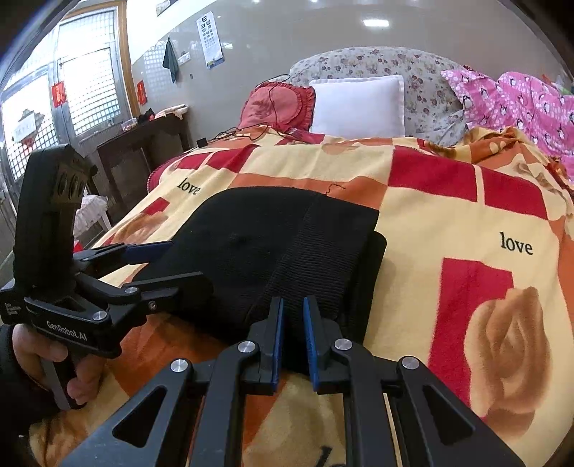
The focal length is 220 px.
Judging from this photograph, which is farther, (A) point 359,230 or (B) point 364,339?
(A) point 359,230

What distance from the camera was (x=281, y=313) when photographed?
4.09 inches

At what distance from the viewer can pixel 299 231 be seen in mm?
160

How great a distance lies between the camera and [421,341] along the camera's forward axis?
0.119 m

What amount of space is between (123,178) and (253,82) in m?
1.612

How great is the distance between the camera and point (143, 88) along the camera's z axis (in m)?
1.505

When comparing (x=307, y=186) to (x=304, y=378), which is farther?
(x=307, y=186)

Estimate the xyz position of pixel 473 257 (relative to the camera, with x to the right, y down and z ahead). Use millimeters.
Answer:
(175, 10, 158)

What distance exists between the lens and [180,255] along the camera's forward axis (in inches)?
6.58

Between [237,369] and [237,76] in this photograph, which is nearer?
[237,369]

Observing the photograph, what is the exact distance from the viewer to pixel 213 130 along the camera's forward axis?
5.075 ft

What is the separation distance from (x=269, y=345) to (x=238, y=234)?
0.108 meters

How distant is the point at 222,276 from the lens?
14.7cm

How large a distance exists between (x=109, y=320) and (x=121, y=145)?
1.785 meters

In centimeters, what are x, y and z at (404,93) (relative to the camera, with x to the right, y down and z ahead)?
(45.8, -61.8, 64.5)

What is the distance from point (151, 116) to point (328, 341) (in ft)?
8.136

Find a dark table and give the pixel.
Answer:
[144,144]

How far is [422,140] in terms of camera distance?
1.677 feet
